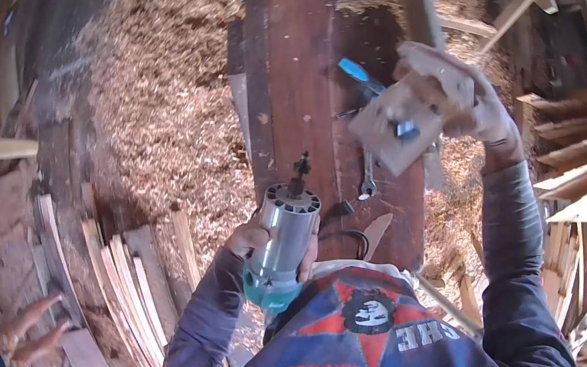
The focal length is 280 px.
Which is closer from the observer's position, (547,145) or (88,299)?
(547,145)

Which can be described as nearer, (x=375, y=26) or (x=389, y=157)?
(x=389, y=157)

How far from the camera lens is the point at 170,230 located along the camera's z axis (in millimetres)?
1387

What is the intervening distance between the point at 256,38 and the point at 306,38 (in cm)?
12.0

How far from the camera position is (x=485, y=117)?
0.720ft

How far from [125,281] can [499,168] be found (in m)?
1.67

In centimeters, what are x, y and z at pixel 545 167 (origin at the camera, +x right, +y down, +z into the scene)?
(185.9, -17.6, 143.6)

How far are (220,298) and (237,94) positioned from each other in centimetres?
48.8

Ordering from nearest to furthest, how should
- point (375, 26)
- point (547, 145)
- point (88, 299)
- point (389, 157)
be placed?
point (389, 157)
point (375, 26)
point (547, 145)
point (88, 299)

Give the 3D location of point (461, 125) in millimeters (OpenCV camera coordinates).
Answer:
(162, -60, 232)

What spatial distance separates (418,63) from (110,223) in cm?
168.3

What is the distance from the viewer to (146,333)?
1.30 m

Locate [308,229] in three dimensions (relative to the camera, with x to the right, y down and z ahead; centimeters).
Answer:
(1.8, 5.4, 32.5)

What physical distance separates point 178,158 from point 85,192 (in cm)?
71.9

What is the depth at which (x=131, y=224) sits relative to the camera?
138.3 centimetres

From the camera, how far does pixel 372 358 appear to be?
24.4 cm

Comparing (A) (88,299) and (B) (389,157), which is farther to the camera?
(A) (88,299)

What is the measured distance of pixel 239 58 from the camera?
61.3 cm

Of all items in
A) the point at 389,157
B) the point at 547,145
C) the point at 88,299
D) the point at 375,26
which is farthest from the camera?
the point at 88,299

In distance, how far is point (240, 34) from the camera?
1.989 ft

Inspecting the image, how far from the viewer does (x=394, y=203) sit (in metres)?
0.64

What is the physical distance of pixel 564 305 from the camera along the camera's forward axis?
1156mm

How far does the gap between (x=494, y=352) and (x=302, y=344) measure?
237 millimetres
